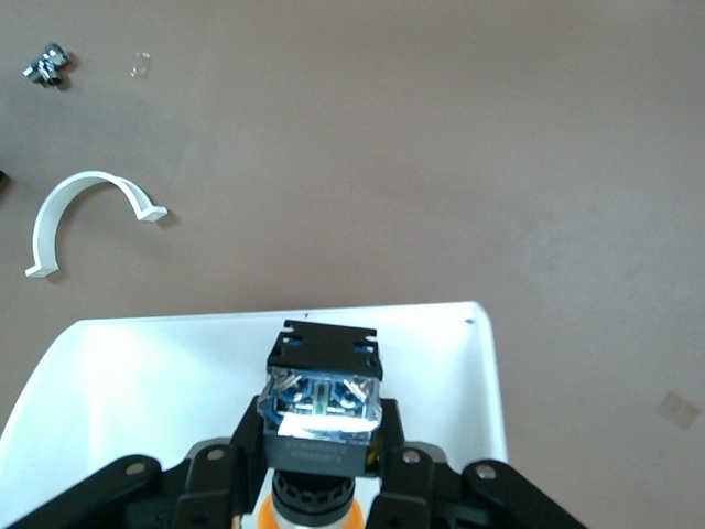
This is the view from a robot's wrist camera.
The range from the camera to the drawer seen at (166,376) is three hundred two millimetres.
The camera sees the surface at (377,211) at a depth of four hundred fifty-three millimetres.
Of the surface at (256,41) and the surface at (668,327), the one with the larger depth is the surface at (256,41).
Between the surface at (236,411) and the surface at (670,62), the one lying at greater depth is the surface at (670,62).
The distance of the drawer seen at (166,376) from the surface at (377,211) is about two hundred fifty-eight millimetres.
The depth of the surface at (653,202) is three hundred ninety-eight millimetres.
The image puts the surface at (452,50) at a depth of four hundred forty-six millimetres.
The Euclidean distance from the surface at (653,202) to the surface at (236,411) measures four hundred twelve millimetres.
